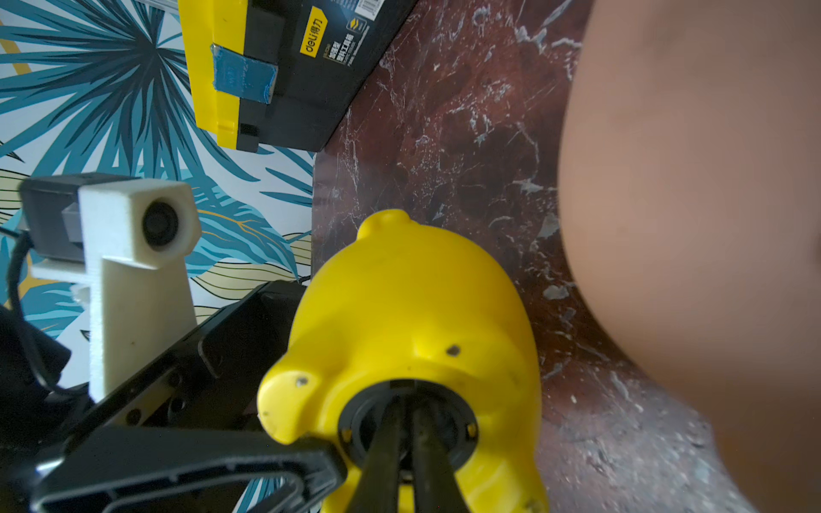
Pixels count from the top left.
Q1. Identify whether the end effector should move up or down in the wrist image to point at the black plug at <458, 409>.
A1. up

Q2. Give the horizontal offset in the image from the fingertips to the black plug at <458, 409>. Report lengths in centimetres. Digits only. Use signs: + is left.
A2. -1.5

Q3. Report the depth value at the black plug at <458, 409>. Report lengths in centimetres. Digits only.
A3. 8.2

